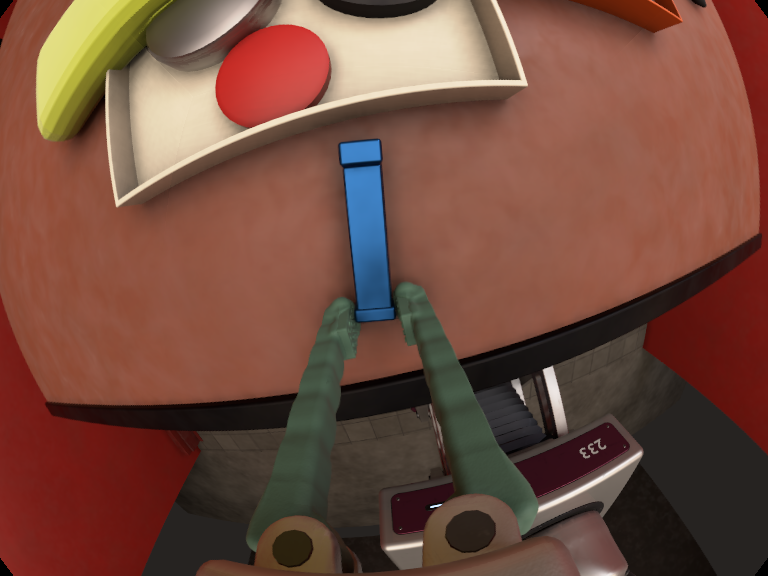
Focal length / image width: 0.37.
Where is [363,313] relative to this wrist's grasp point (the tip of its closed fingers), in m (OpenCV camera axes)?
(-0.007, 0.001, -0.014)

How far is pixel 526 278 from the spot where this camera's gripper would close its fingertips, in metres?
0.104

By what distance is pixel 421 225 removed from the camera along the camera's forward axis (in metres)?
0.163

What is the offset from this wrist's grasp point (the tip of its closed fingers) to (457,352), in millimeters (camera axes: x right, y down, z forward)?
(56, 32, 19)

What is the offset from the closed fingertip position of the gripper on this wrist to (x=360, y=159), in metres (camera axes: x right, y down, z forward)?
(-0.007, -0.077, -0.044)

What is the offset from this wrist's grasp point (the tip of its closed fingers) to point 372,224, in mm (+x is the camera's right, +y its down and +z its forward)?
(-1, -47, -28)

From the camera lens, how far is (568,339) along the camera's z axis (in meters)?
0.185

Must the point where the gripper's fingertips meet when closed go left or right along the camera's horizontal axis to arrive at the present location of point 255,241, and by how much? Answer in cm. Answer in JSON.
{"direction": "left", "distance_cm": 7.5}

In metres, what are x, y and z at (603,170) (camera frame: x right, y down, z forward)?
(0.162, -0.087, 0.152)

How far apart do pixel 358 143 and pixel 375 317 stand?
9.4cm

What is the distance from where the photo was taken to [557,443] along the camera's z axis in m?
0.240

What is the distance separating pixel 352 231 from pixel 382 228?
0.052 ft

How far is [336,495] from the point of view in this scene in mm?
1513

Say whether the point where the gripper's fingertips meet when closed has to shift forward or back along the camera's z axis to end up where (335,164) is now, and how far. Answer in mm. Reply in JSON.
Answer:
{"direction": "back", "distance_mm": 23}

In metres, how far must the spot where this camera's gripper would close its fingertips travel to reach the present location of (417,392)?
0.070

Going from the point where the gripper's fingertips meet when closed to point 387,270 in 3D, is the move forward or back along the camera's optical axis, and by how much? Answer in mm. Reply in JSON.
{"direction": "back", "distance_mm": 20}

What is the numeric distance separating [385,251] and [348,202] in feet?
0.107

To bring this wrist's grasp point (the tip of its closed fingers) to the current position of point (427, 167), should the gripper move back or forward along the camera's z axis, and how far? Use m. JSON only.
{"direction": "back", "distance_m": 0.021}

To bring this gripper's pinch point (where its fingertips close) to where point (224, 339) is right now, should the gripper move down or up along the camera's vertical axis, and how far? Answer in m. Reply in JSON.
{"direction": "down", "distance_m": 0.024}

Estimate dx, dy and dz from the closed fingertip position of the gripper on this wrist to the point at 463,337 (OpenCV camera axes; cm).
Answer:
(5.9, 2.0, 1.5)
